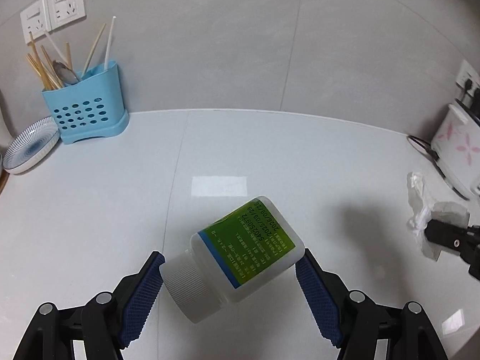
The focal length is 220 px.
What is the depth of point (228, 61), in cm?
34.8
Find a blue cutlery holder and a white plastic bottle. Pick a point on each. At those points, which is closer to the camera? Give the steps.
Blue cutlery holder: at (87, 108), depth ≈ 31.6 cm
White plastic bottle: at (246, 248), depth ≈ 10.1 cm
Comparison: 10.1 < 31.6
Answer: white plastic bottle
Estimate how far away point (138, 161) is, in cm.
33.3
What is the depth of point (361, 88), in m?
0.376
